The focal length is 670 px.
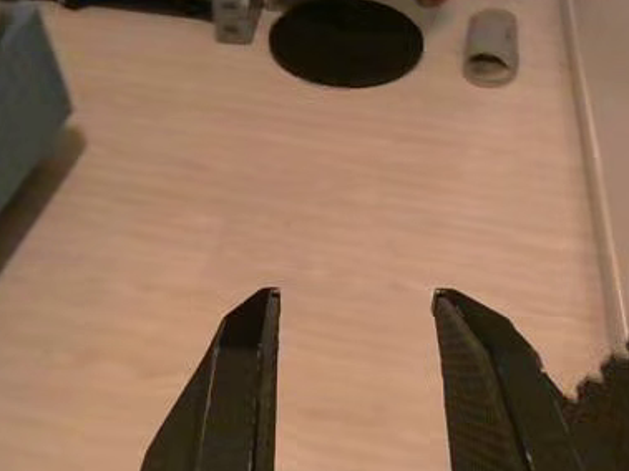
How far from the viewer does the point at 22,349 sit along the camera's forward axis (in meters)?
0.924

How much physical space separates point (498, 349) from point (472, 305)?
1.5 cm

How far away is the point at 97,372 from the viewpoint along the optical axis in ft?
2.948

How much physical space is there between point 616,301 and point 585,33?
61.8 centimetres

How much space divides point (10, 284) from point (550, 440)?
104.5 cm

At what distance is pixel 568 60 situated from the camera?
1.395 meters

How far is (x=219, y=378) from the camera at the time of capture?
8.2cm

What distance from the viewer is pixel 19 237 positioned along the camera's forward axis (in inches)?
41.94

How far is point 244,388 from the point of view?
80mm

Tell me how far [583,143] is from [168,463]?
1244 mm

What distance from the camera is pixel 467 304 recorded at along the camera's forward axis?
4.04 inches

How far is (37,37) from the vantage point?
0.988 metres

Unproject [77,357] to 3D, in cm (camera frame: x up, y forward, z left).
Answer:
(-16.6, 91.4, 32.4)

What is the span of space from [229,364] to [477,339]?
33mm

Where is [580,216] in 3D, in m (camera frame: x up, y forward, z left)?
(0.031, 1.107, -0.430)

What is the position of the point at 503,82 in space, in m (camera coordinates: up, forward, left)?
(0.305, 1.348, -0.375)

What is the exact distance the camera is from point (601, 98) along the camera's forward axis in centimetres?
112.7
